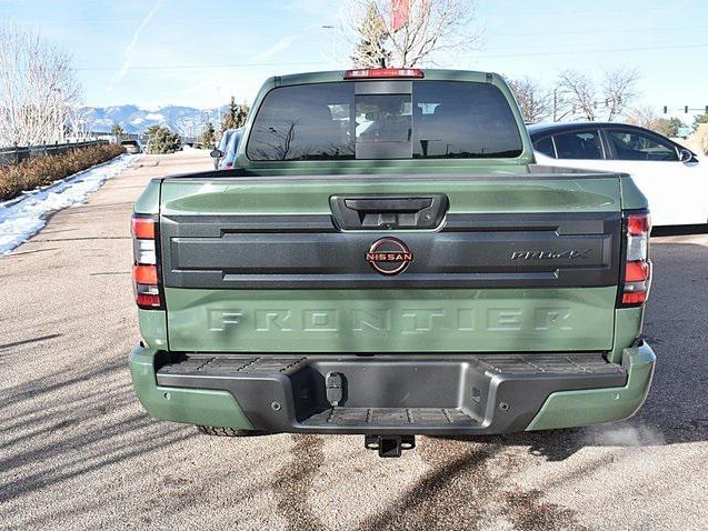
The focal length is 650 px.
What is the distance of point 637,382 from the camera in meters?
2.69

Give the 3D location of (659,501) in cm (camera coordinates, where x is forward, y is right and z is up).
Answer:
(303, 142, -110)

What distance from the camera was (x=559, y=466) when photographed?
3.41 m

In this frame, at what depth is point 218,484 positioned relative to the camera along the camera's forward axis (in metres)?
3.23

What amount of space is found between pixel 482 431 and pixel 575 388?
0.41 meters

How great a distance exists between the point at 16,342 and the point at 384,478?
391 centimetres

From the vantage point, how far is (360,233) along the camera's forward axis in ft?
8.71

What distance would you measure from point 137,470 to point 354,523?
124 centimetres

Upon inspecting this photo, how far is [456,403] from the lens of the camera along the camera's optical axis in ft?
8.96

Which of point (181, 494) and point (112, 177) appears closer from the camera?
point (181, 494)

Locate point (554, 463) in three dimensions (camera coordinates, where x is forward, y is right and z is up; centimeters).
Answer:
(344, 105, -105)

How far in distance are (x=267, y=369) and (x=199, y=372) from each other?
0.28 m

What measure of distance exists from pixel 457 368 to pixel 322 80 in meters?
2.32

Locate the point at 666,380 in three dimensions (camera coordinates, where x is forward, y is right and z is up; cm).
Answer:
(453, 217, -80)

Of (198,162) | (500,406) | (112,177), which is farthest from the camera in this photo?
(198,162)

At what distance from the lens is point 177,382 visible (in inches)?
107

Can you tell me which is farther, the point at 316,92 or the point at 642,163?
the point at 642,163

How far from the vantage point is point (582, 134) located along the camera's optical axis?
9294 millimetres

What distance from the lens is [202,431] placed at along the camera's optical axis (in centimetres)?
358

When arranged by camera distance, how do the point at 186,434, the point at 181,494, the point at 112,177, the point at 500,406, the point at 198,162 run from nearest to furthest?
1. the point at 500,406
2. the point at 181,494
3. the point at 186,434
4. the point at 112,177
5. the point at 198,162

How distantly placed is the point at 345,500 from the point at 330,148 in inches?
87.0

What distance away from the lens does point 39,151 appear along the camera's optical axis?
28.8 metres
